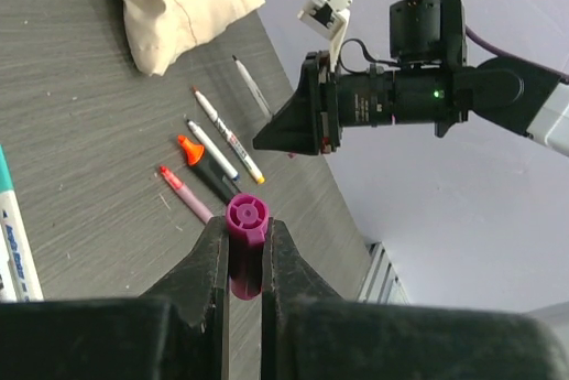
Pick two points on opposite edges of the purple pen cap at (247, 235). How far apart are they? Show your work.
Actual size ~ 3.3 cm
Edge pixels: (247, 194), (247, 299)
Apparent size = 299 - 194 = 105 px
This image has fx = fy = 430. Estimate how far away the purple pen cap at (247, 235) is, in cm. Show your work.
Depth = focal length * actual size / apparent size = 430 * 3.3 / 105 = 13.5 cm
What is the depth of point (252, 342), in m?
0.41
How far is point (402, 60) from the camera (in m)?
0.43
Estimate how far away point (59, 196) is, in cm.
29.5
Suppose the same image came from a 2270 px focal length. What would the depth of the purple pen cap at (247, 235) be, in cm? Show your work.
Depth = focal length * actual size / apparent size = 2270 * 3.3 / 105 = 71.3 cm
